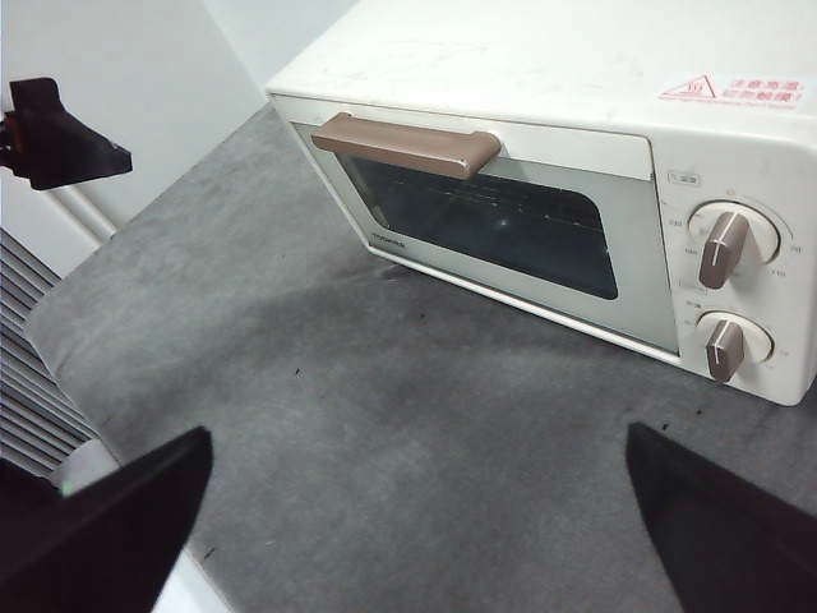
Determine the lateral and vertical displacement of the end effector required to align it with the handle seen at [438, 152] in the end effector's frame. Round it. 0.01 m right; 0.04 m up.
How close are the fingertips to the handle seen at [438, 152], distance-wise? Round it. About 0.21 m.
